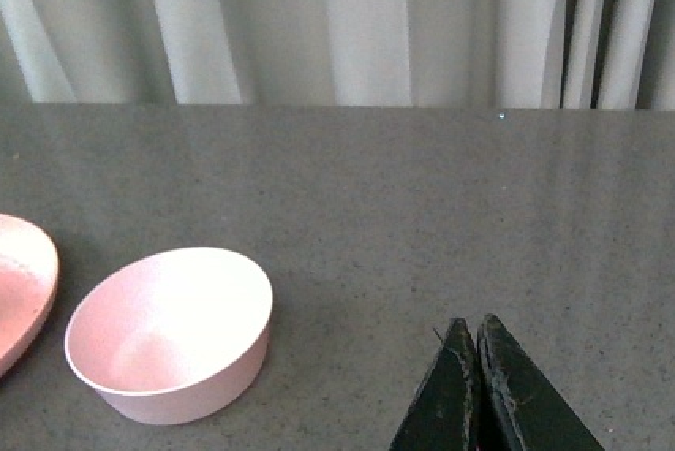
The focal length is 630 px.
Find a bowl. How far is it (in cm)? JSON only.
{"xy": [168, 339], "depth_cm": 41.2}
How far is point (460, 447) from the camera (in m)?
0.071
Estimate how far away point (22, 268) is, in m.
0.471
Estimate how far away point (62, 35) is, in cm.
69.4
